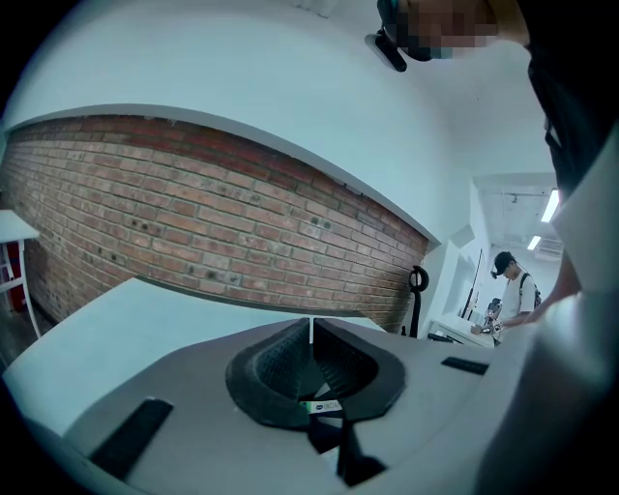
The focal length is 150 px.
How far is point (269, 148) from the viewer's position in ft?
1.785

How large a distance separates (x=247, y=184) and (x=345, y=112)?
545mm

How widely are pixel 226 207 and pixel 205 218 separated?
96mm

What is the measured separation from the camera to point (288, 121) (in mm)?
434

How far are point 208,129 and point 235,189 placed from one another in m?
0.298

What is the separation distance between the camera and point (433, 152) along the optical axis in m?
0.829

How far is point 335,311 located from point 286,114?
949 millimetres

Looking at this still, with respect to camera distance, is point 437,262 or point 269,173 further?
point 437,262

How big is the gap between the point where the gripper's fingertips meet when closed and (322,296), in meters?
0.671

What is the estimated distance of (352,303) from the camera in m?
0.834

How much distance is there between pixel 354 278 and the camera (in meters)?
0.812

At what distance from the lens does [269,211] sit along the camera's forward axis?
58.9 cm

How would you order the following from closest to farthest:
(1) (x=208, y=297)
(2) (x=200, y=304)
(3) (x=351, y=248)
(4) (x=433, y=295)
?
(2) (x=200, y=304) < (1) (x=208, y=297) < (3) (x=351, y=248) < (4) (x=433, y=295)

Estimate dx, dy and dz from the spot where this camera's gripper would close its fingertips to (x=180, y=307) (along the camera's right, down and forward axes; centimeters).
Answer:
(-43.6, 15.0, 25.7)

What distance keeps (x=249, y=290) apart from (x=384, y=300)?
0.903 metres

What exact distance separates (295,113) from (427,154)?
0.983 m

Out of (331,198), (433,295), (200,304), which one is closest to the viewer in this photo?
(200,304)

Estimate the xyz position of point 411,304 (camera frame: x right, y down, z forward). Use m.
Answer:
(0.924, 0.526, 1.127)

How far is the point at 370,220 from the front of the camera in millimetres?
806

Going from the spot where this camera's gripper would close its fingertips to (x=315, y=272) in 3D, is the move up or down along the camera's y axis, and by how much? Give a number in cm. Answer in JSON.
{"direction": "down", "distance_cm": 7.3}

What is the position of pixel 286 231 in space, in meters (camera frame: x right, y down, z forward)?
(-0.102, -0.066, 0.629)

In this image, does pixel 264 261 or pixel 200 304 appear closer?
pixel 200 304

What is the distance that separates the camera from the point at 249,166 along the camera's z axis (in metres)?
0.528

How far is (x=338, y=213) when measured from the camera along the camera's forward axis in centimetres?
71.6

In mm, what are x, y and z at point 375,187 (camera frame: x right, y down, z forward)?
(306, -279, 621)

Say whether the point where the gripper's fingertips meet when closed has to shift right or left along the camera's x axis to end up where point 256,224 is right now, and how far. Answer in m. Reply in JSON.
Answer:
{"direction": "left", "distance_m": 0.228}
